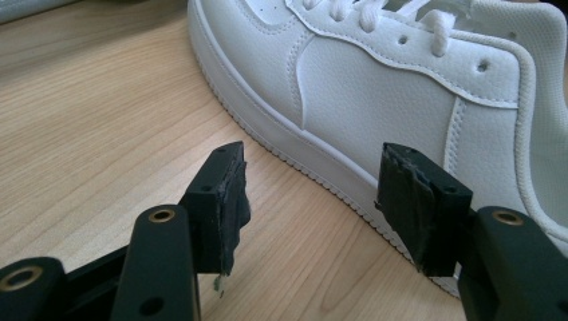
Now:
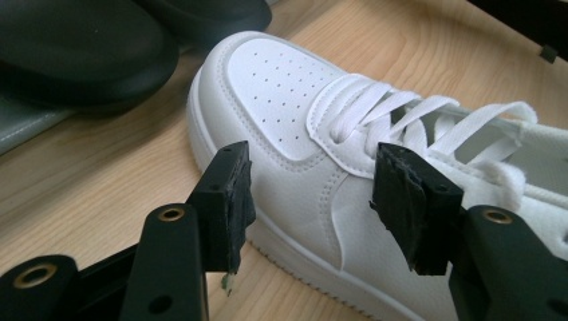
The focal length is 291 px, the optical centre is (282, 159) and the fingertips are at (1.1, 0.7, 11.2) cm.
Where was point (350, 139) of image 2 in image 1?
[319, 6]
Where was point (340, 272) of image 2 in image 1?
[303, 131]
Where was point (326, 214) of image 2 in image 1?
[292, 71]
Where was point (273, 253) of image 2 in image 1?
[249, 120]
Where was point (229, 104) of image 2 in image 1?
out of view
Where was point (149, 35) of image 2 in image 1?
out of view
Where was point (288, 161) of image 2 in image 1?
[265, 26]
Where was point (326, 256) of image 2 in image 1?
[290, 112]
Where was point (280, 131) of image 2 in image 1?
[262, 4]
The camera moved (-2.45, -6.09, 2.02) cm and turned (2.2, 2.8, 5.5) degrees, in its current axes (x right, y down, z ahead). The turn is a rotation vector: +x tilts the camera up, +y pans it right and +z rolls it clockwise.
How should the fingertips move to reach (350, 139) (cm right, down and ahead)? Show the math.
Same point in image 1: (319, 6)
Lens distortion: small
Corrected for the turn = (319, 6) rotated by (-2.2, -2.8, -5.5) degrees = (290, 18)
Shift in y = 18 − 139 = -121 px
Pixels from centre = 18 − 159 = -141 px
Depth = (focal length × move down − pixels from centre × move ahead) ÷ shift = (291 × (-6.09) − (-141) × 2.02) ÷ (-121) = (-1772.19 − (-284.82)) ÷ (-121) = -1487.37 ÷ (-121) = 12.3 cm
Right of the camera = (x − centre x) × depth ÷ focal length = (350 − 282) × 12.3 ÷ 291 = 2.9 cm
Down from the camera = (y − centre y) × depth ÷ focal length = (139 − 159) × 12.3 ÷ 291 = -0.8 cm
From the fingertips = (right, down, depth) − fingertips = (2.9, -0.8, 12.3) − (1.1, 0.7, 11.2) = (1.8, -1.5, 1.1) cm
Between the fingers? maybe
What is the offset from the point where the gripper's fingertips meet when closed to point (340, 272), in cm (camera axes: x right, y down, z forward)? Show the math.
Same point in image 1: (303, 131)
Lens distortion: small
Corrected for the turn = (303, 131) rotated by (-2.2, -2.8, -5.5) degrees = (286, 141)
Shift in y = 141 − 272 = -131 px
Pixels from centre = 141 − 159 = -18 px
Depth = (focal length × move down − pixels from centre × move ahead) ÷ shift = (291 × (-6.09) − (-18) × 2.02) ÷ (-131) = (-1772.19 − (-36.36)) ÷ (-131) = -1735.83 ÷ (-131) = 13.3 cm
Right of the camera = (x − centre x) × depth ÷ focal length = (340 − 282) × 13.3 ÷ 291 = 2.7 cm
Down from the camera = (y − centre y) × depth ÷ focal length = (272 − 159) × 13.3 ÷ 291 = 5.2 cm
From the fingertips = (right, down, depth) − fingertips = (2.7, 5.2, 13.3) − (1.1, 0.7, 11.2) = (1.6, 4.5, 2.1) cm
Between the fingers? no
